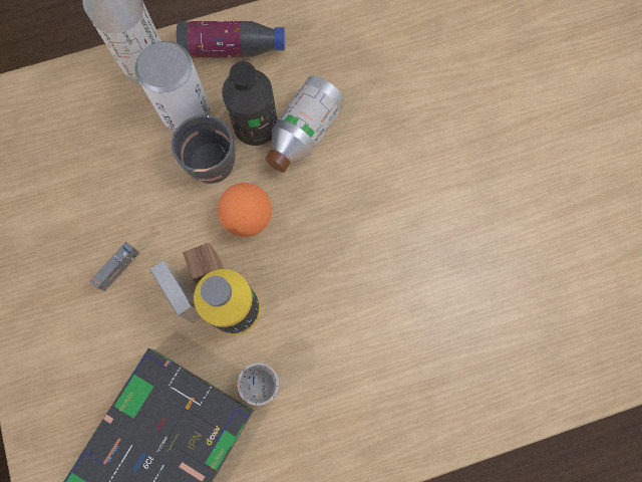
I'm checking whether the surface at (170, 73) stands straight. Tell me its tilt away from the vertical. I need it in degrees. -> 90
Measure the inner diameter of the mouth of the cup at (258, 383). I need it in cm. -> 4.2
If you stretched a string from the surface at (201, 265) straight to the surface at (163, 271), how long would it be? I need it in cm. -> 4.3
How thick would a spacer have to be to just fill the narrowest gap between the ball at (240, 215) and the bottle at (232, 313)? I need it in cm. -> 5.5
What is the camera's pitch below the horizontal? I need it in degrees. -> 76
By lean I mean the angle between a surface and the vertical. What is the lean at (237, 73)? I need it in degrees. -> 90
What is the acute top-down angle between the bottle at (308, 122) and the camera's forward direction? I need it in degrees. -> 34
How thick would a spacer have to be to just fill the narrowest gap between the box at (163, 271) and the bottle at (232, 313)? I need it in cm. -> 0.6
